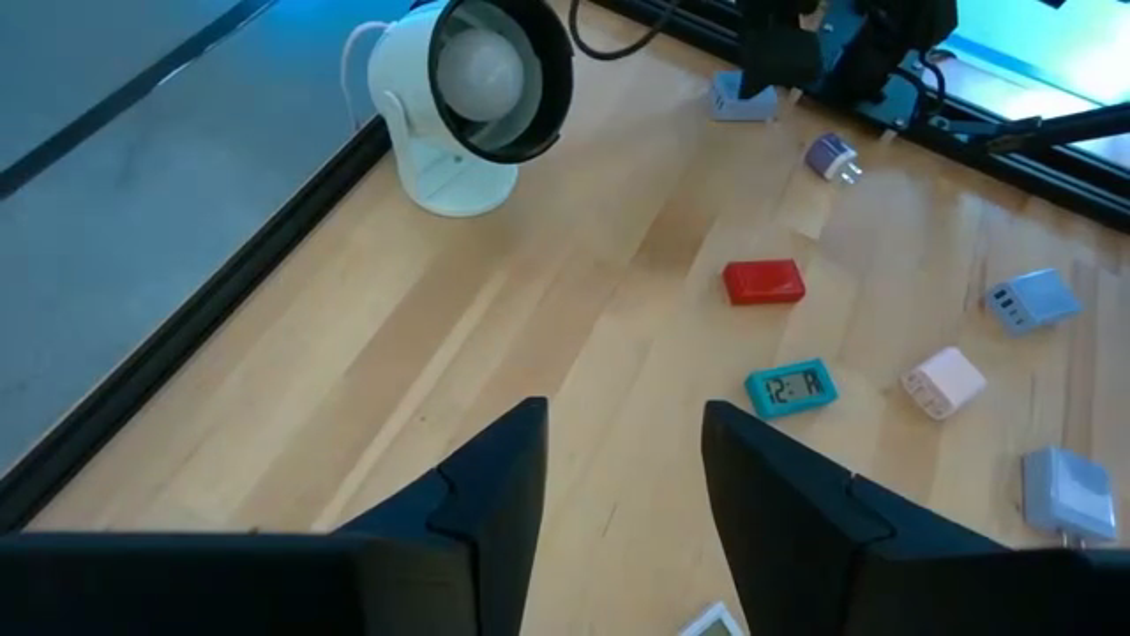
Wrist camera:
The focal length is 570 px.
Q1. To line the light blue plug-shaped block near (1069, 497) up horizontally with the red block near (763, 281) in the image, which way should it slide, left or right?
A1. Left.

Q2. Along the image's horizontal, which way should someone push the red block near (763, 281) to move it toward the small blue block near (1033, 301), left or right?
A2. Right.

